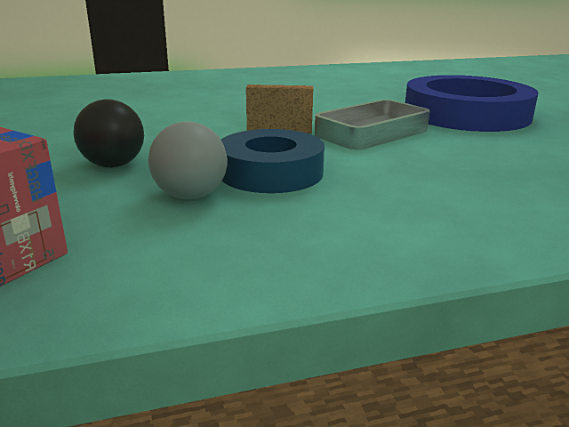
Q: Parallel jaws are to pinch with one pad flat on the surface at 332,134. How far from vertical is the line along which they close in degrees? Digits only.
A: 90
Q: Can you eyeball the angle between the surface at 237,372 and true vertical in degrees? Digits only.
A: 0
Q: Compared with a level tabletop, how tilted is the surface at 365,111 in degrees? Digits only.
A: 90
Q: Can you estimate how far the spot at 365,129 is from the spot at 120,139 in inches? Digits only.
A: 6.6
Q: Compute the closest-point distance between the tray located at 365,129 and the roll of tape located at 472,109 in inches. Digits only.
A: 0.5
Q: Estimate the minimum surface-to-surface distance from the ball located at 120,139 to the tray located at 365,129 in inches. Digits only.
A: 5.1
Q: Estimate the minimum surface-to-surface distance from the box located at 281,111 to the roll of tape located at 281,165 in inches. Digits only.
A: 2.1
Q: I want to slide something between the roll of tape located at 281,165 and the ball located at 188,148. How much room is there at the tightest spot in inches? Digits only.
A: 0.2
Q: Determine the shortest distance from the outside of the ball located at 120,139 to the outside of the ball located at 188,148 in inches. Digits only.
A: 1.3
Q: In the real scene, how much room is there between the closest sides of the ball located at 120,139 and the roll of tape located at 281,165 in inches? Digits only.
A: 1.9
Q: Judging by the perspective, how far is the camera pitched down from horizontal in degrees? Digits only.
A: 25
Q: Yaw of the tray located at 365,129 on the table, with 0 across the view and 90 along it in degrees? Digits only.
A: 39
